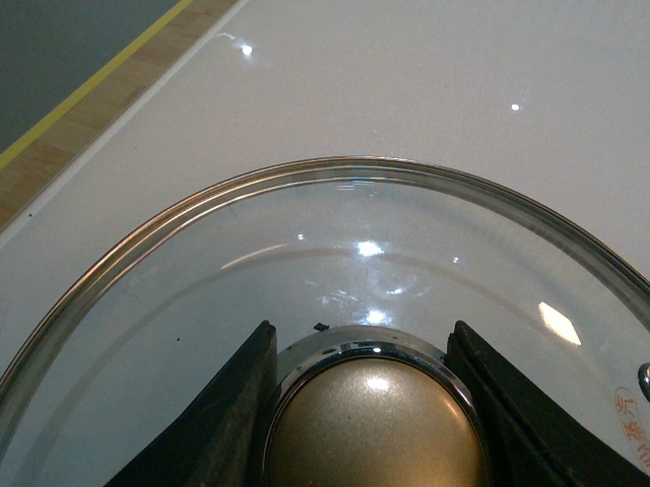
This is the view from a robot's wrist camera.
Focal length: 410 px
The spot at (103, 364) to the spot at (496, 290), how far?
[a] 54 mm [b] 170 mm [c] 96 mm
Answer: [b] 170 mm
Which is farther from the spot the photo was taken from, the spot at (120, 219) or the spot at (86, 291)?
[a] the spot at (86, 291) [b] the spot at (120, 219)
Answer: [b] the spot at (120, 219)
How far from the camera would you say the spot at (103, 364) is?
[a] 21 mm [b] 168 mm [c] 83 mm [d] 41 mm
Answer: [b] 168 mm
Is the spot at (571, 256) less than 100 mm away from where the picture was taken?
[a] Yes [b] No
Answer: [b] No
